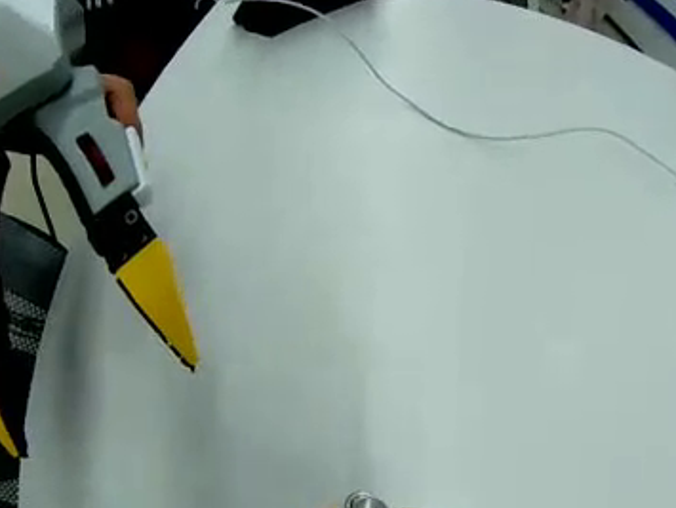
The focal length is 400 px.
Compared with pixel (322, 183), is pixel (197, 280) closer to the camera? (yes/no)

Yes.

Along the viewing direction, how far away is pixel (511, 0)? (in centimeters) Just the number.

179.6

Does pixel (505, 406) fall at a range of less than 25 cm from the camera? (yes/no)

Yes.

